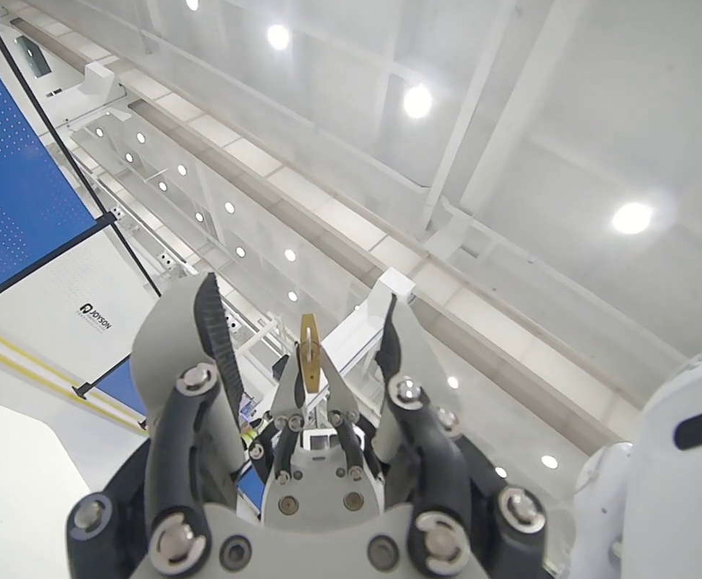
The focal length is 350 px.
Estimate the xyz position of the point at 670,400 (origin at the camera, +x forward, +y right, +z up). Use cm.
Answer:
(27.5, 25.4, -8.7)

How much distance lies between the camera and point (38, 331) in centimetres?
225.8

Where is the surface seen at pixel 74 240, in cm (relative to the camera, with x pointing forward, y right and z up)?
(213.3, -183.7, 33.4)

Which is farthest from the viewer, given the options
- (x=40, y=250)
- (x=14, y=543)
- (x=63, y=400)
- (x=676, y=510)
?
(x=63, y=400)

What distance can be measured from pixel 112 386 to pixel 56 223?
1.94 metres

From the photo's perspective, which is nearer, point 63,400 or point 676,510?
point 676,510

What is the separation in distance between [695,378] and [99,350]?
3.60 m

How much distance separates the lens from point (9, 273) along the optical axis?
1.89 meters

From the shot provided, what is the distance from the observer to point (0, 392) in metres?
1.69

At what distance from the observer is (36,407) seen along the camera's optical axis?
6.462 feet

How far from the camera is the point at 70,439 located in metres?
2.08

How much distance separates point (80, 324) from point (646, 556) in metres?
3.29

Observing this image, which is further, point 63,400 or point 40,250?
point 63,400

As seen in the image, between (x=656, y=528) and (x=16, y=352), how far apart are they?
3315mm

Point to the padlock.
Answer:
(309, 357)

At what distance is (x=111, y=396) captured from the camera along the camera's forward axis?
3.28 metres

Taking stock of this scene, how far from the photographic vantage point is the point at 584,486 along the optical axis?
44.2 cm

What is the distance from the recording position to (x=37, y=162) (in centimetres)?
172.6
